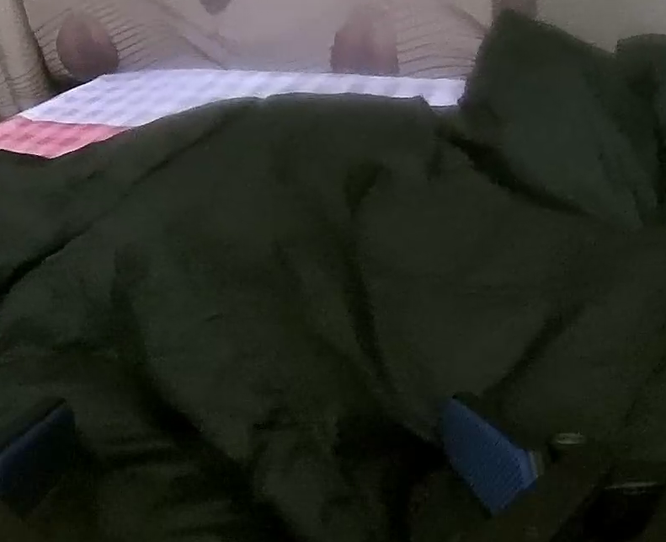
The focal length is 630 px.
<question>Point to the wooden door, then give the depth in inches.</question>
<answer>Can't see any wooden door.</answer>
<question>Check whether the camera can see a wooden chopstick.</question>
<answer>No.</answer>
<question>Point to the large dark green jacket, then give the depth in inches.</question>
<answer>[310, 268], 7.7 inches</answer>
